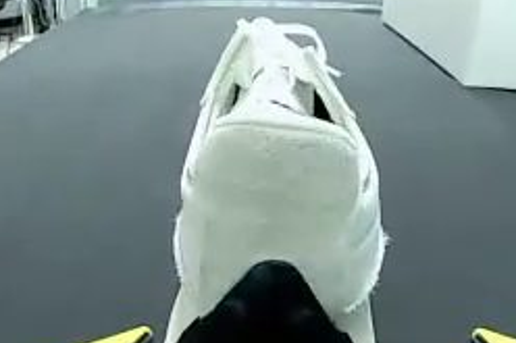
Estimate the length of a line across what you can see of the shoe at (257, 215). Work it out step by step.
Physical size ~ 6.7 cm
Edge pixels: (180, 207), (383, 229)
Apparent size = sqrt((383 - 180)**2 + (229 - 207)**2) = 204 px
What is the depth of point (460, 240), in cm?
26.3
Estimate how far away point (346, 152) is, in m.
0.122
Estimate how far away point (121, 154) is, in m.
0.323
